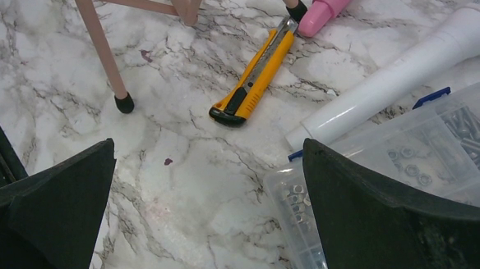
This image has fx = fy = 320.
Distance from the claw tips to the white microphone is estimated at 26 centimetres.
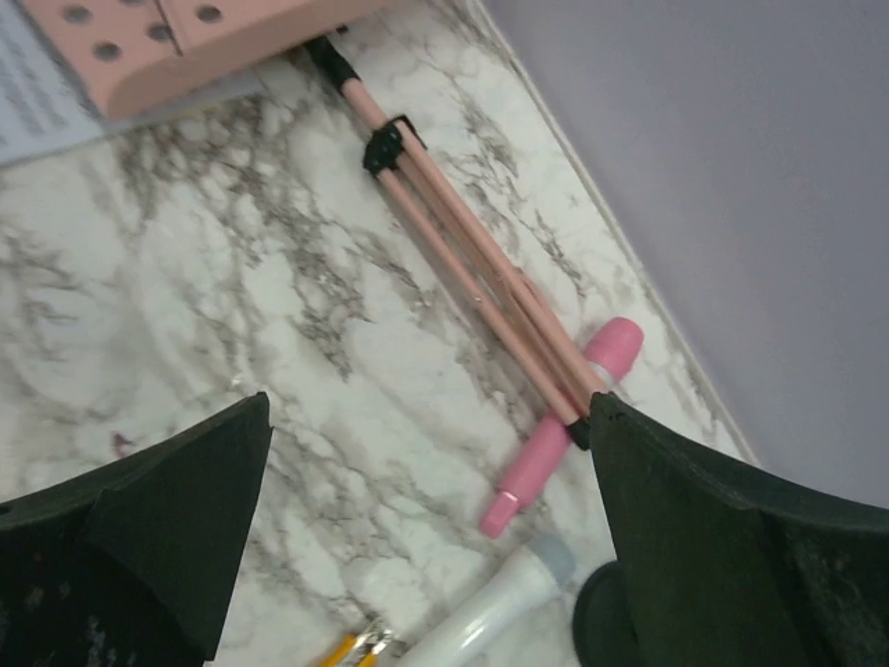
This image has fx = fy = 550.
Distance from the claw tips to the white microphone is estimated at 33 centimetres.
